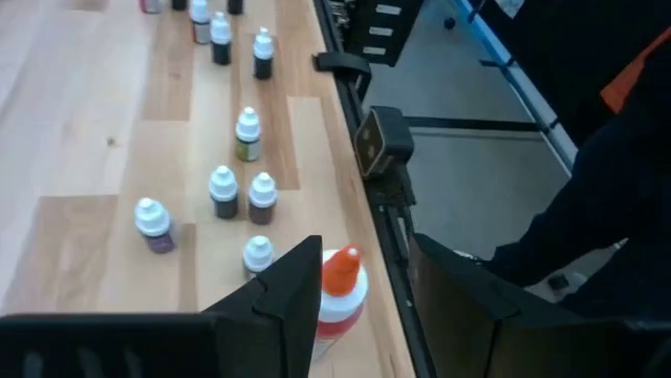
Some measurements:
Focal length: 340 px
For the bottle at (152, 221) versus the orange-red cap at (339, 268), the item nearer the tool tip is the orange-red cap.
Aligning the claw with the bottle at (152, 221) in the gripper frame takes 11.7 cm to the left and 2.7 cm down.
